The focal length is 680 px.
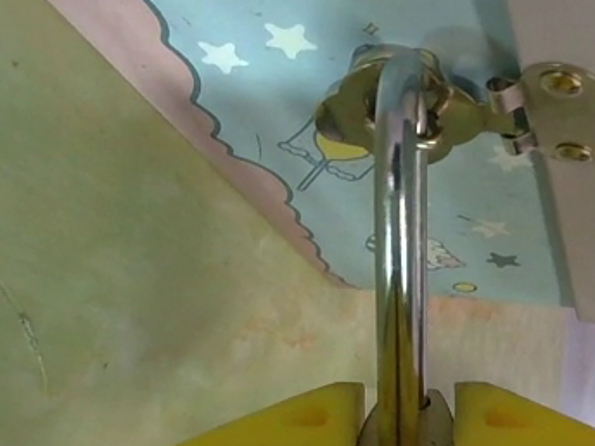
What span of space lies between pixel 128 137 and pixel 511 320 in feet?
0.994

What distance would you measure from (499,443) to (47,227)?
0.063 meters

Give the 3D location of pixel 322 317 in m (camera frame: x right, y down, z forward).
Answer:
(0.006, 0.022, 0.167)

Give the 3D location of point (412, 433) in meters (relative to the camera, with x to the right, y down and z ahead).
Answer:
(0.012, 0.023, 0.074)

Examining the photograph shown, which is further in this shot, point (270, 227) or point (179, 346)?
point (270, 227)

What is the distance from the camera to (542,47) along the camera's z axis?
0.072 meters

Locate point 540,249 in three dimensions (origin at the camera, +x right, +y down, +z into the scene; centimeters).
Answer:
(4.7, 0.5, 12.6)

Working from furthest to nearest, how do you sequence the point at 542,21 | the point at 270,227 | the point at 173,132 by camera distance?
the point at 270,227, the point at 173,132, the point at 542,21

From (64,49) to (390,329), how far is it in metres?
0.058

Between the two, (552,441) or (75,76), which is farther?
(75,76)

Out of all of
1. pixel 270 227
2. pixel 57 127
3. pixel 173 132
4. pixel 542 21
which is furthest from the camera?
pixel 270 227

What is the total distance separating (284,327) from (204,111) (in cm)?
6.1

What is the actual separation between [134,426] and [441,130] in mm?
66

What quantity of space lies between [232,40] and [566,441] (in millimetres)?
62

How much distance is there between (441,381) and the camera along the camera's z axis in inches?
10.14

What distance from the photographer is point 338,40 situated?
8.1 cm

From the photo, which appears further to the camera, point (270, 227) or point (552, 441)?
point (270, 227)

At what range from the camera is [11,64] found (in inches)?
3.47

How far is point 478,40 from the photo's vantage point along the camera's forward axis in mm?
75

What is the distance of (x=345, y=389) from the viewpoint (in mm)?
90

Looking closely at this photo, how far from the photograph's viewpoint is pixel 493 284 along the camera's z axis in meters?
0.147

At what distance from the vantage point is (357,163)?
0.360 feet

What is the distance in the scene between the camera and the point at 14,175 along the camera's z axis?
0.296ft
